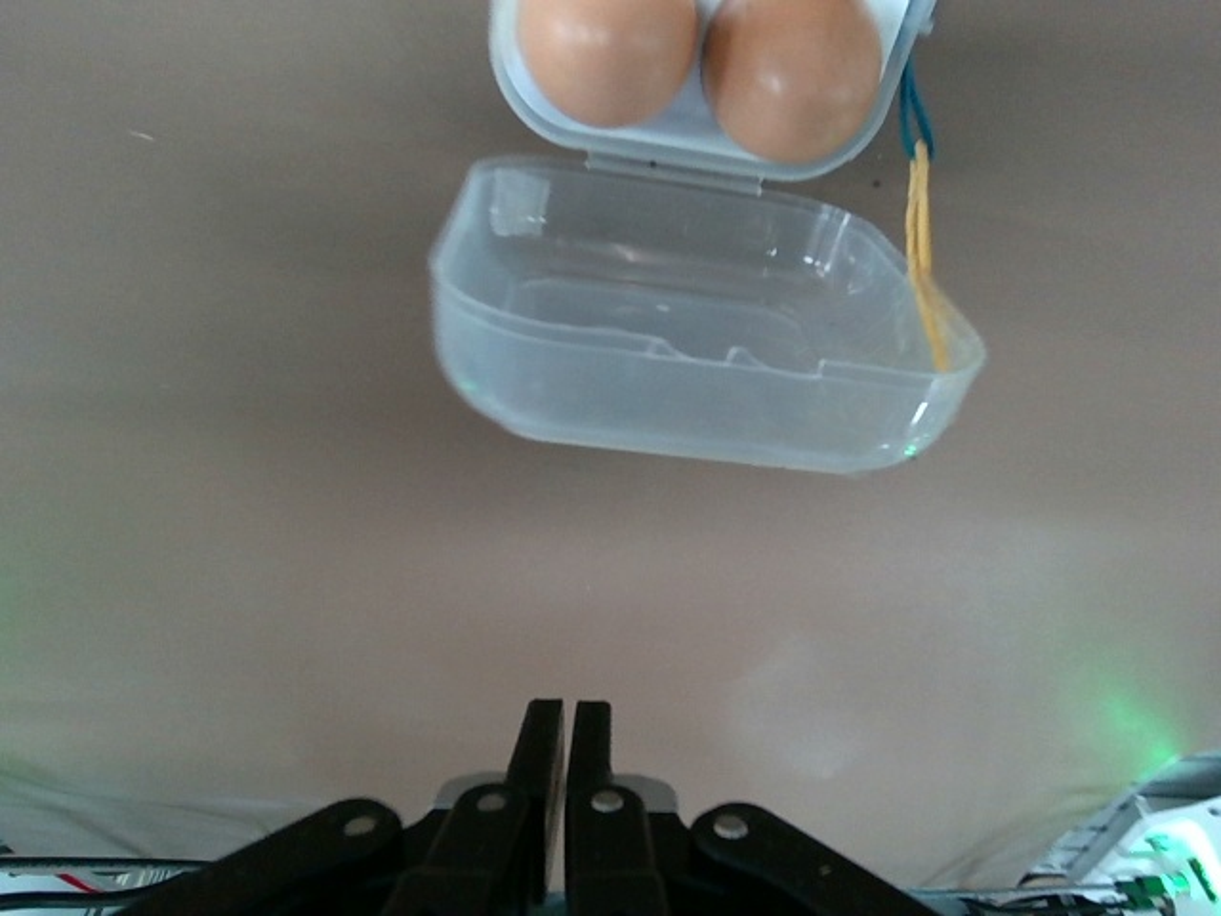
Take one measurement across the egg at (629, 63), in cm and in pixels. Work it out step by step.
True size ≈ 3.9 cm
Edges: (525, 63), (693, 63)
Size in pixels = 693 - 525 = 168 px
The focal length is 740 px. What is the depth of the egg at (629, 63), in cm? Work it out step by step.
Depth = focal length * true size / size in pixels = 740 * 3.9 / 168 = 17.2 cm
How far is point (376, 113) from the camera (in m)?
0.218
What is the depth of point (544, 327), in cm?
11.5
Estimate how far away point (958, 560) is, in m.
0.364
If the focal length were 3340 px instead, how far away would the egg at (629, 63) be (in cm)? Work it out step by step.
Depth = focal length * true size / size in pixels = 3340 * 3.9 / 168 = 77.5 cm
